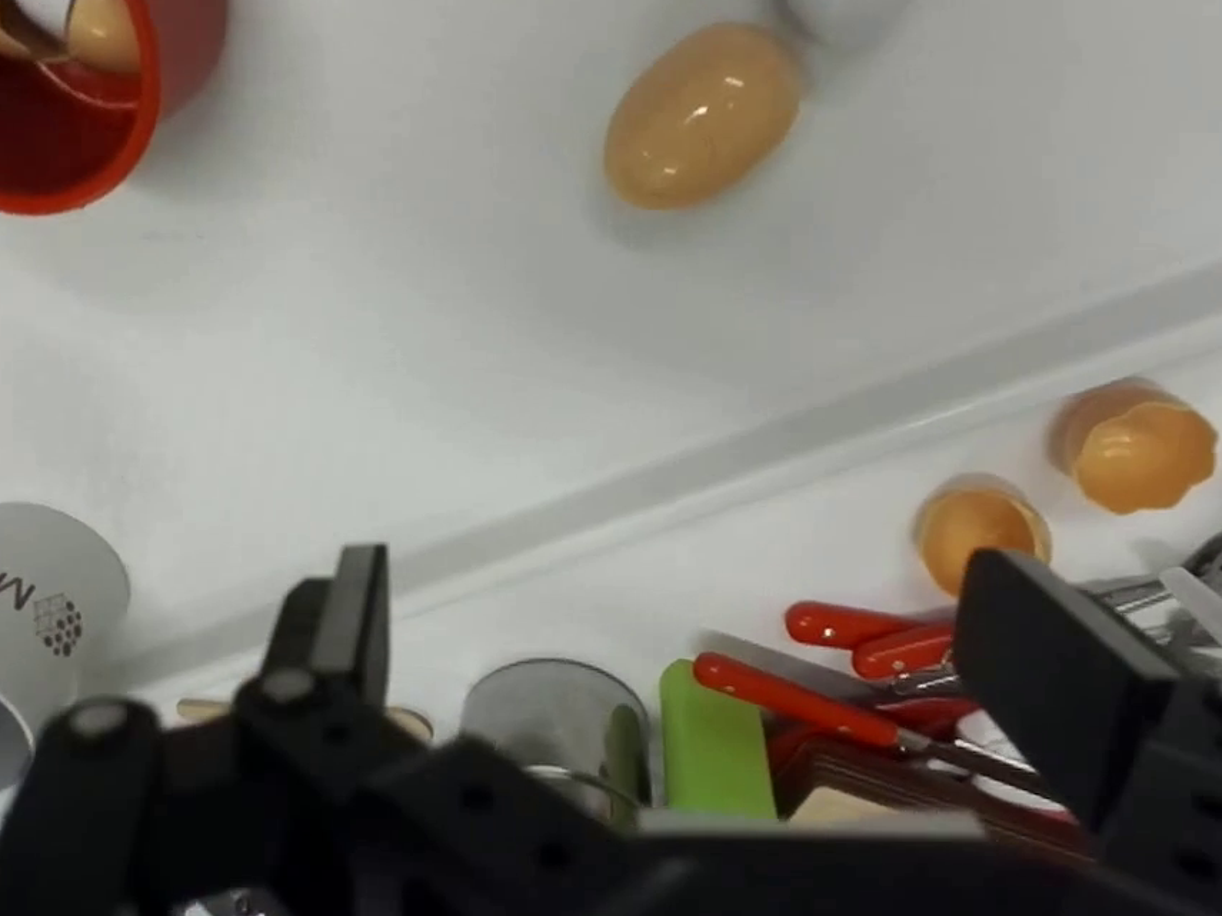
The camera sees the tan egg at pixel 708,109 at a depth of 307 millimeters.
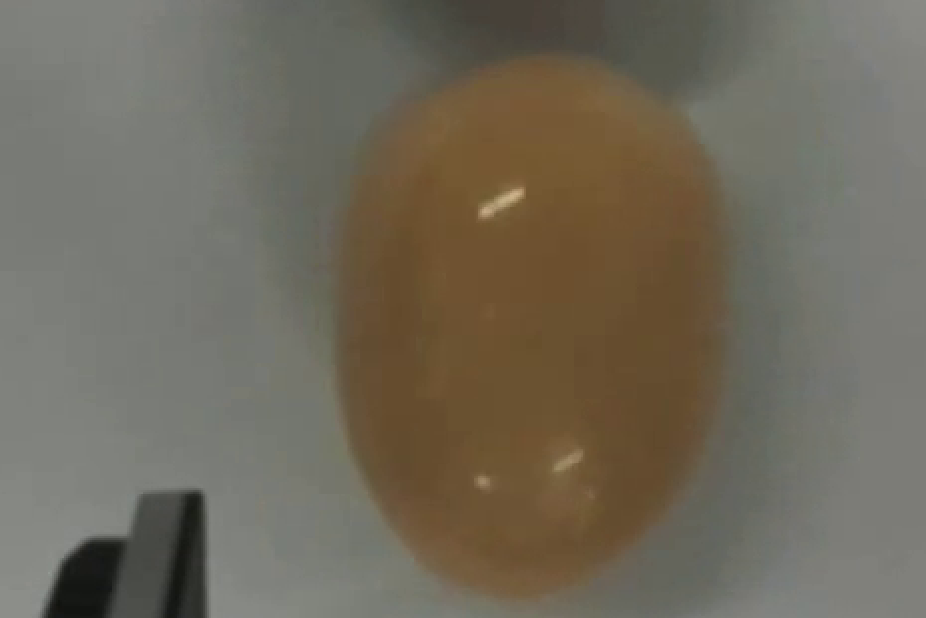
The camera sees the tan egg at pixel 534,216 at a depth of 157 millimeters.
